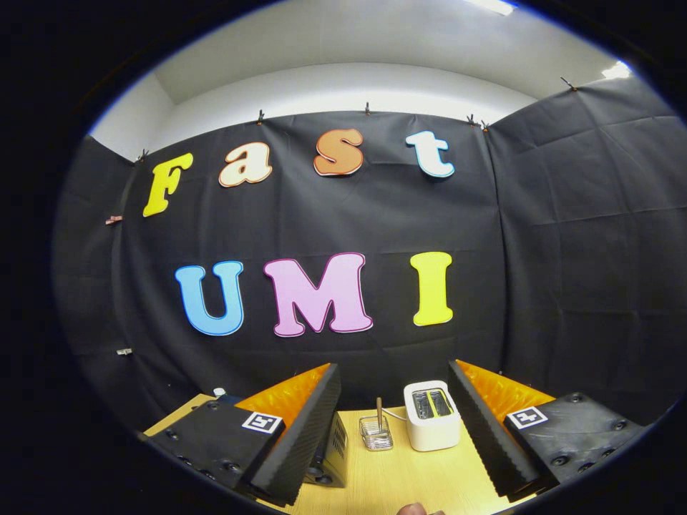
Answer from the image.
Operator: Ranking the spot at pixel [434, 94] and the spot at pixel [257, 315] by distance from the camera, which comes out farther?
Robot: spot at pixel [434, 94]
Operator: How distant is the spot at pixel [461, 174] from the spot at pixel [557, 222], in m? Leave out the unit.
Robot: 0.513
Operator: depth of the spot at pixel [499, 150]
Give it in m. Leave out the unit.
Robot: 0.877
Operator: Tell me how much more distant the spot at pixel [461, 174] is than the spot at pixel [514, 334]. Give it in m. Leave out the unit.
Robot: 0.162
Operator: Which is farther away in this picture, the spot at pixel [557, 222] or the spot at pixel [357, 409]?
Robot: spot at pixel [357, 409]
